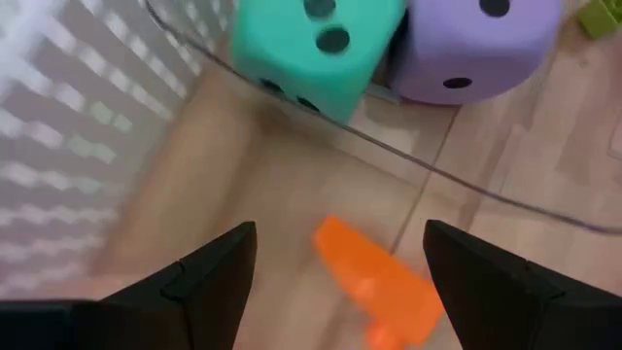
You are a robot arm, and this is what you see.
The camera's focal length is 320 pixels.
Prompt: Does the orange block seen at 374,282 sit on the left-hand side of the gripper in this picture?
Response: no

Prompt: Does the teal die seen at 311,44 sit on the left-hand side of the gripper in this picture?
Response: yes

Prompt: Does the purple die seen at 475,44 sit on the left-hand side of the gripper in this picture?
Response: no

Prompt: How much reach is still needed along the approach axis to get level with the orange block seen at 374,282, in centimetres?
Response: 6.6

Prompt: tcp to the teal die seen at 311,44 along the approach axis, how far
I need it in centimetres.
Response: 7.3

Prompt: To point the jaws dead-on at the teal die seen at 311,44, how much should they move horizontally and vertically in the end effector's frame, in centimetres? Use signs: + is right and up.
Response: (-1.2, 6.5)

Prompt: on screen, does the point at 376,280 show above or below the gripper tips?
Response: below

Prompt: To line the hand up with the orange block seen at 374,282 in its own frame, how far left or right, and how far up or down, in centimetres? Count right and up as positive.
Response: (2.8, -7.3)

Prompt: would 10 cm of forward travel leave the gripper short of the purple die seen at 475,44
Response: no

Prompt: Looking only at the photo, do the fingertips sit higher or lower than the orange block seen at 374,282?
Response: higher

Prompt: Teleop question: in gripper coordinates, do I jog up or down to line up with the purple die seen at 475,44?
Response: up

